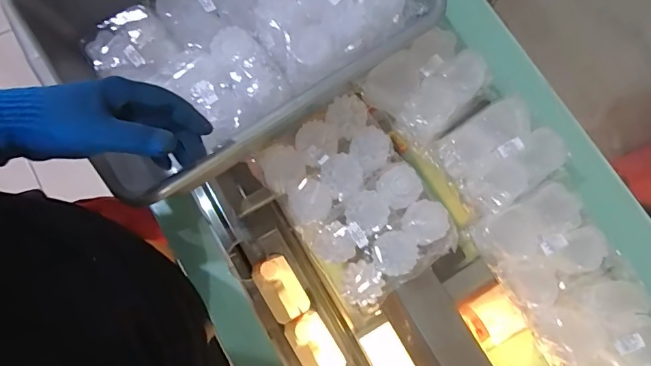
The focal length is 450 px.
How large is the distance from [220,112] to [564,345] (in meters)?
0.50

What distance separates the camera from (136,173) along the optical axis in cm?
57.7

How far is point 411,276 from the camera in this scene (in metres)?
0.59

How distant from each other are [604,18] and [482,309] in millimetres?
719

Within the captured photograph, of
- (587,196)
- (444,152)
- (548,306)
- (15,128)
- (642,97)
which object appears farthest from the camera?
(642,97)

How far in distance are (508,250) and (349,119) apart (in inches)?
10.69

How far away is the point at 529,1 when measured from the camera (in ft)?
3.90

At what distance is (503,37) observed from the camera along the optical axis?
804 mm

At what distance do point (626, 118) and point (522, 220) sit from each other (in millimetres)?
728

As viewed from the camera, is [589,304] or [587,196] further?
[587,196]

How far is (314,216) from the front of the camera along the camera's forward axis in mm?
598

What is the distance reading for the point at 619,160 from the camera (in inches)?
45.42

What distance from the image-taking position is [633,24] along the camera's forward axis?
97.8 centimetres

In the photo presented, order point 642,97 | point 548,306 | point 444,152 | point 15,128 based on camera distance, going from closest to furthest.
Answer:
point 15,128, point 548,306, point 444,152, point 642,97

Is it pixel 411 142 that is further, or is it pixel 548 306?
pixel 411 142

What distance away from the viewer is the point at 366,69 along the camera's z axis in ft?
1.78

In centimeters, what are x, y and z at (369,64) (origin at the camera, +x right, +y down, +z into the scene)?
(5.3, -14.2, 54.1)

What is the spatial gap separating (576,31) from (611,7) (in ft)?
0.34

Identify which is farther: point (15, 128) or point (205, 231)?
point (205, 231)

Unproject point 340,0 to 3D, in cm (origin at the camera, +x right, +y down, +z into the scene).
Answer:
(1.8, -22.4, 55.3)

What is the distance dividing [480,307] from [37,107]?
810 mm

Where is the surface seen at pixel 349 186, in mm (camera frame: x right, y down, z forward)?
(31, 5, 603)

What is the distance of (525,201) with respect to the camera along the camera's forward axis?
571 millimetres
